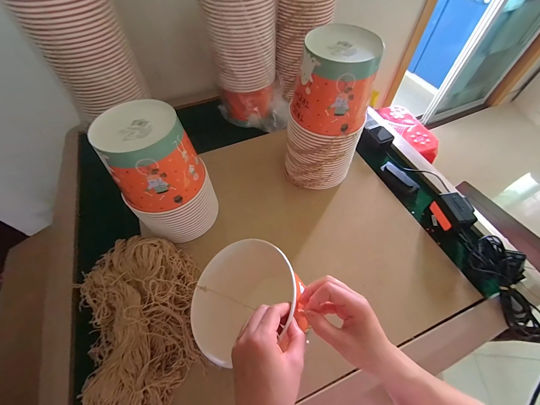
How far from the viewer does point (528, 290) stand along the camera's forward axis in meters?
0.47

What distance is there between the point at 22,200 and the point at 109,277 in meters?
0.86

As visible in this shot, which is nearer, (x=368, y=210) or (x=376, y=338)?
(x=376, y=338)

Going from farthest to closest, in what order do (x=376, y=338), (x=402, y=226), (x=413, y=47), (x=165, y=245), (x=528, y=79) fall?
(x=528, y=79) > (x=413, y=47) > (x=402, y=226) > (x=165, y=245) > (x=376, y=338)

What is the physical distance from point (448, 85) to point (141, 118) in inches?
82.27

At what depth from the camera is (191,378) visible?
40.0cm

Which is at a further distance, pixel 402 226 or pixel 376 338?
pixel 402 226

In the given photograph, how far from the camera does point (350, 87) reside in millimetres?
395

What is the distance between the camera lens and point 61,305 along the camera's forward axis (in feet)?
1.51

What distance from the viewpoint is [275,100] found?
739 mm

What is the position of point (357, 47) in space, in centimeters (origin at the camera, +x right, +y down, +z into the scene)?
(14.9, -26.1, 40.6)

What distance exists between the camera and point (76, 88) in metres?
0.49

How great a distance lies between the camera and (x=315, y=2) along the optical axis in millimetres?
550

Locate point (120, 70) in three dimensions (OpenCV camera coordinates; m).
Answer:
(-0.314, -0.277, 0.506)

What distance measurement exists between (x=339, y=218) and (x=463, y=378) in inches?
40.21

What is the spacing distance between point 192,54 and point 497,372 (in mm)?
1852

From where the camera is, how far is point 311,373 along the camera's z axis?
0.42 m

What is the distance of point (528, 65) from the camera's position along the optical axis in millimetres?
1848

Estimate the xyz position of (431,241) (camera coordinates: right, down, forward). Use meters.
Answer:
(0.352, 0.085, 0.523)

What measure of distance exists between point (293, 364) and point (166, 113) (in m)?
0.39

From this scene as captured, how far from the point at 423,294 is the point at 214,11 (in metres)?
0.71

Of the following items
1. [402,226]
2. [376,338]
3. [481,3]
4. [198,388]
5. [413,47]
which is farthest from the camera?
[481,3]

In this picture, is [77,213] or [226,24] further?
[77,213]
